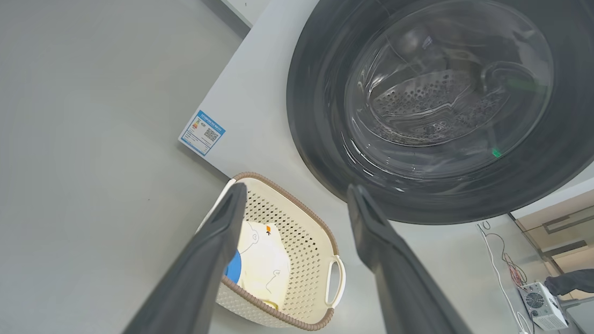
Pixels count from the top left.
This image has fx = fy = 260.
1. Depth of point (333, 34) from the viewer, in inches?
That's 14.2 in.
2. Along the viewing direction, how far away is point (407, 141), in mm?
Roughly 506 mm from the viewpoint.
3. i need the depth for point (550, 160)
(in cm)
Roughly 40.8 cm from the viewpoint.
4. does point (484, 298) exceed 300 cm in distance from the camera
No
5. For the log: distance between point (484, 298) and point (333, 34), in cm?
Around 166.2 cm.
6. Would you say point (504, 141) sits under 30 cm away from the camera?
No
